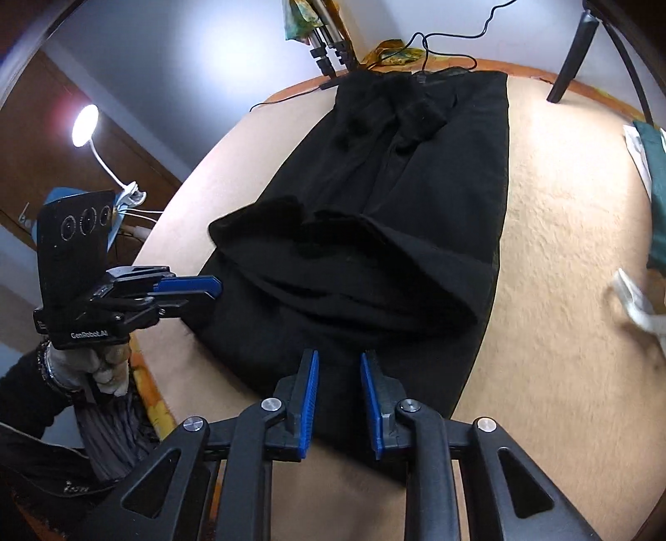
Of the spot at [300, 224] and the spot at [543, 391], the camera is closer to the spot at [543, 391].
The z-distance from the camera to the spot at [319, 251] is 0.150 m.
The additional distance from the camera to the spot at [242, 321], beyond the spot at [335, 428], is 0.050 m.
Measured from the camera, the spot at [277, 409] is 0.073 m away.
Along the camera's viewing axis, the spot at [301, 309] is 0.141 m out.
